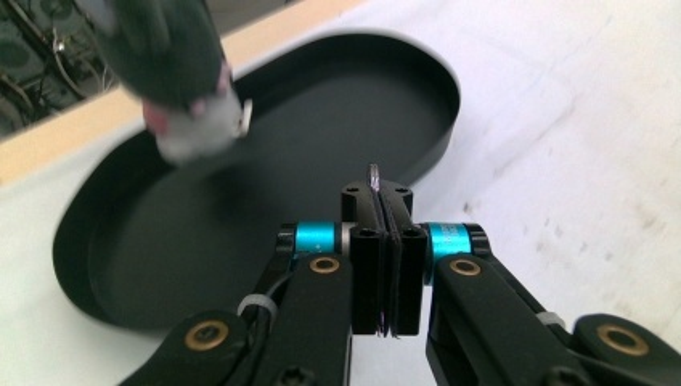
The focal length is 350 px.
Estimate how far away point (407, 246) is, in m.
0.08
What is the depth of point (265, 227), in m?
0.24
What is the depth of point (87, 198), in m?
0.23
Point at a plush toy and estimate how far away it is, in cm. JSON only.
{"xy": [159, 45], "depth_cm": 15.7}
